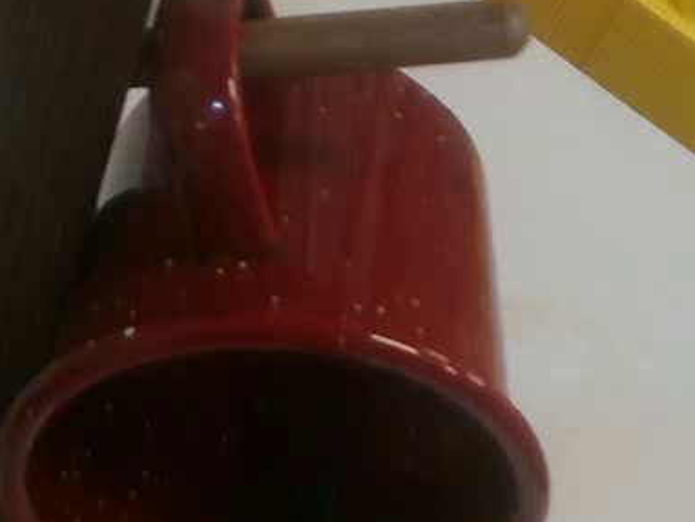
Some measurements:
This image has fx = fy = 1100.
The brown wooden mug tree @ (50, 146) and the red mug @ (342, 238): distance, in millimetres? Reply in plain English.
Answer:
The segment joining the brown wooden mug tree @ (50, 146) and the red mug @ (342, 238) has a length of 52 mm.
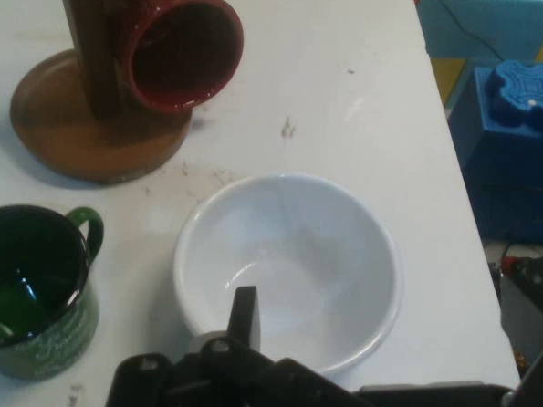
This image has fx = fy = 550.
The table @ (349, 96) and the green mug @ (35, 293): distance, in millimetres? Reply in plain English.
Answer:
The segment joining the table @ (349, 96) and the green mug @ (35, 293) has a length of 330 mm.
